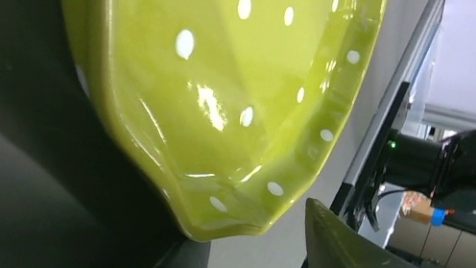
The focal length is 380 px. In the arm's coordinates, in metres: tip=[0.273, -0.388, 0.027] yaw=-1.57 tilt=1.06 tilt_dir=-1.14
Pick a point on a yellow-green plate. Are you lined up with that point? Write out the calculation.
Yellow-green plate: pixel (222, 42)
Spot straight below the gripper: (253, 207)
Gap right in the image ≈ -0.001 m
Gap up in the image ≈ 0.063 m
Image right, in the arm's axes = (cos(yaw), sin(yaw)) = (cos(-1.57), sin(-1.57)) = (0.001, -1.000)
Image up, in the arm's axes = (-sin(yaw), cos(yaw)) = (1.000, 0.001)
Move = gap right · image right + gap up · image up = -0.001 · (0.001, -1.000) + 0.063 · (1.000, 0.001) = (0.063, 0.001) m
Target = tip + move = (0.273, -0.388) + (0.063, 0.001) = (0.336, -0.387) m
Length of the move = √(0.063² + 0.001²) = 0.063 m
Lined up (within 0.02 m)? 0.063 ≥ 0.02, so no
